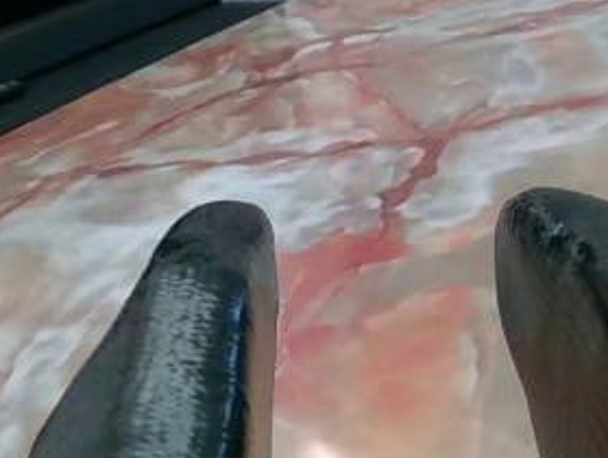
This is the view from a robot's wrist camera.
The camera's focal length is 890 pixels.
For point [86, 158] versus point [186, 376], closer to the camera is point [186, 376].
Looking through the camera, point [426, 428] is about 25 centimeters away.
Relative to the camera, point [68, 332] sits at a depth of 35 centimeters.
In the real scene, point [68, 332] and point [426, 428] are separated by 16 centimeters, point to point.
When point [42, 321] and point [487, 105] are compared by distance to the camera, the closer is point [42, 321].
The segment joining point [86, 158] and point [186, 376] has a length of 50 centimeters.
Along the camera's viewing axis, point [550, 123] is 43 centimeters out.
